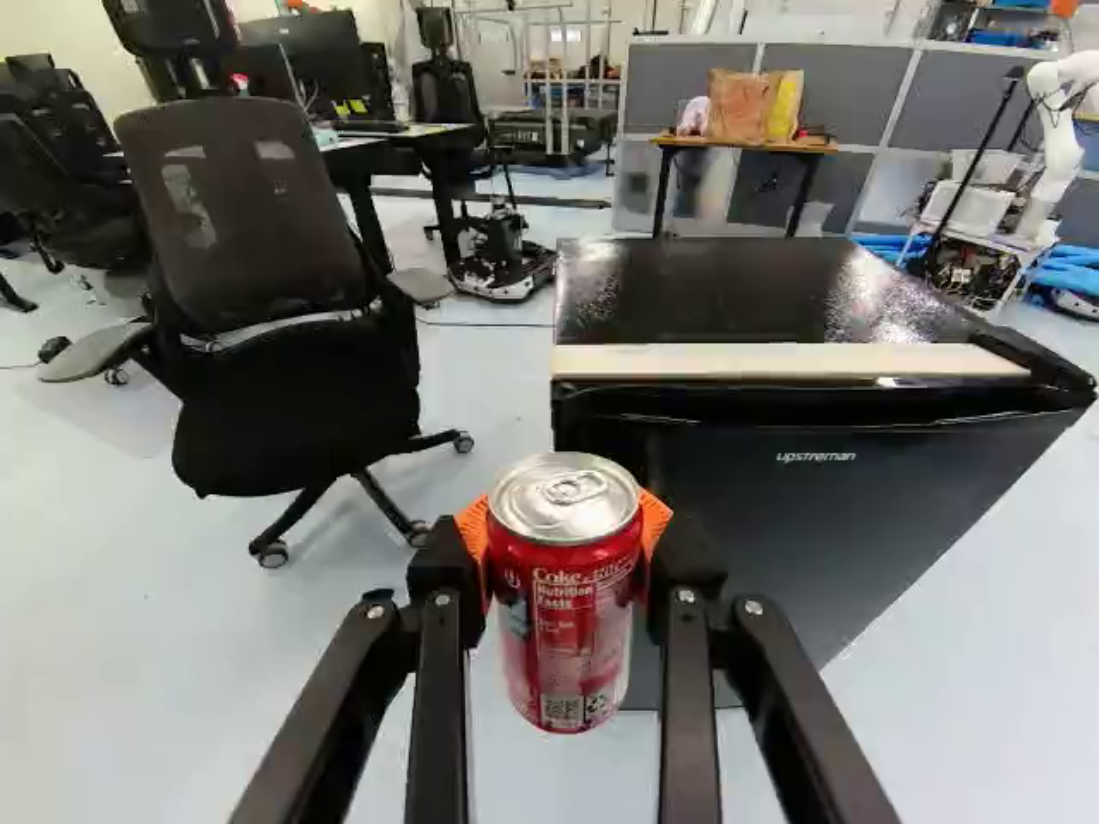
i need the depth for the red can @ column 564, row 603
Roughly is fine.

Somewhere near 14 cm.

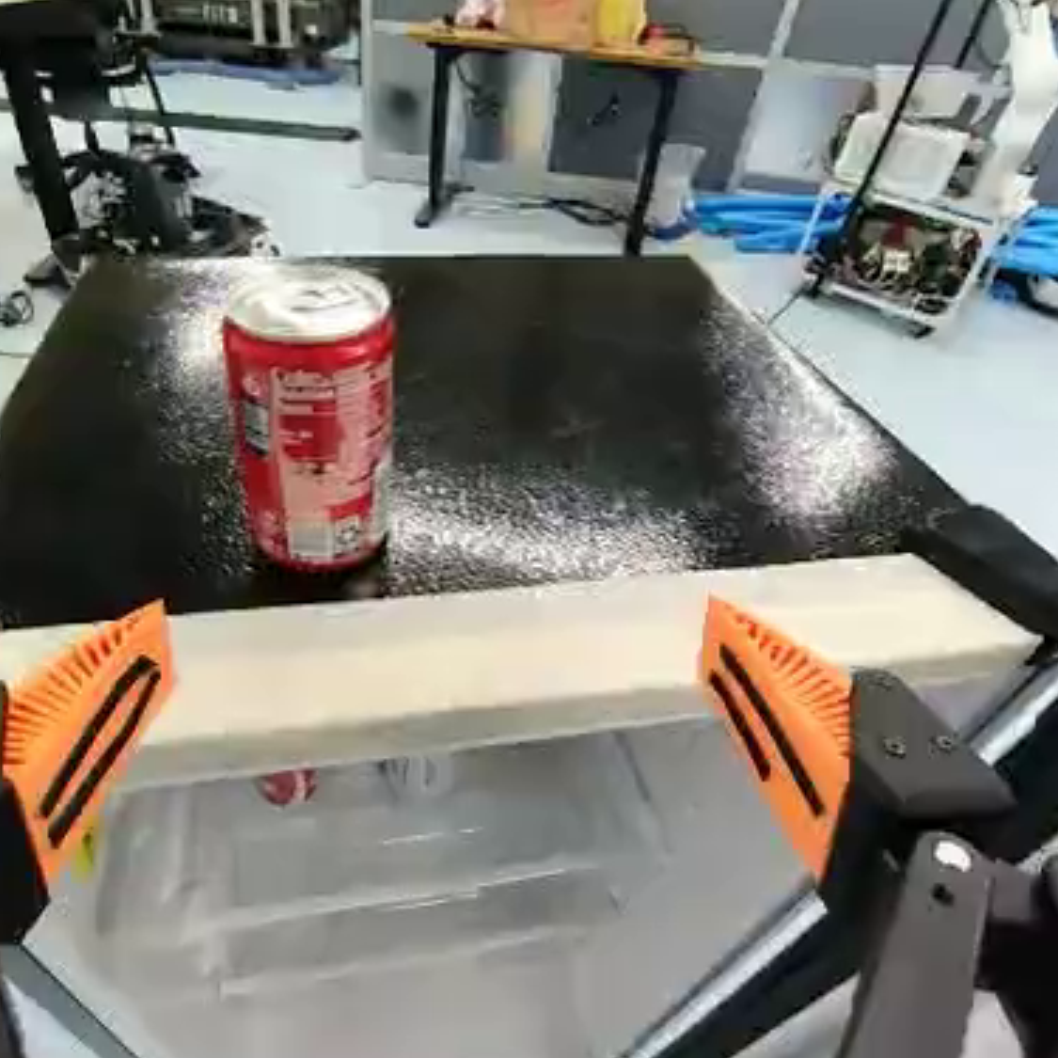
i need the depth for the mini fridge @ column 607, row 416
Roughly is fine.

Somewhere near 37 cm.

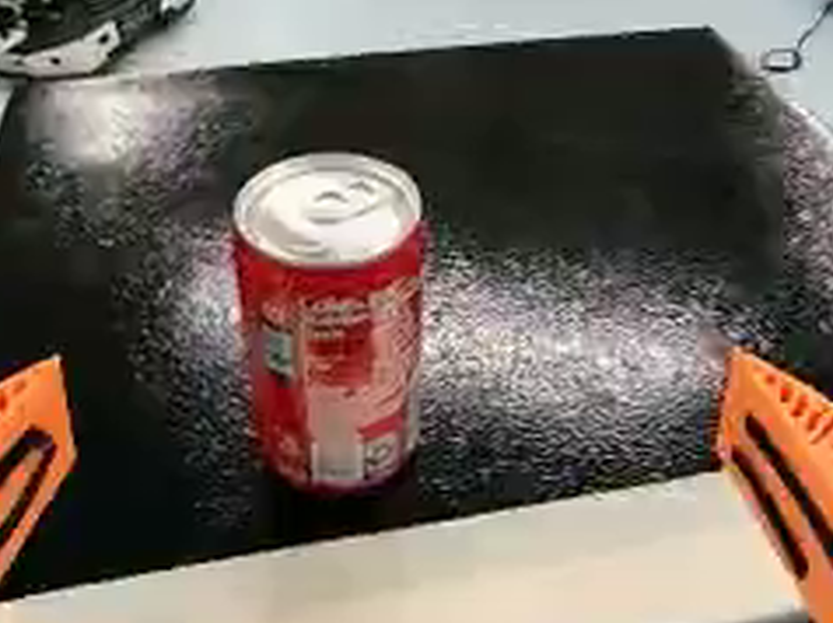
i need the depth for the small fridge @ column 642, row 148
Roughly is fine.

Somewhere near 46 cm.

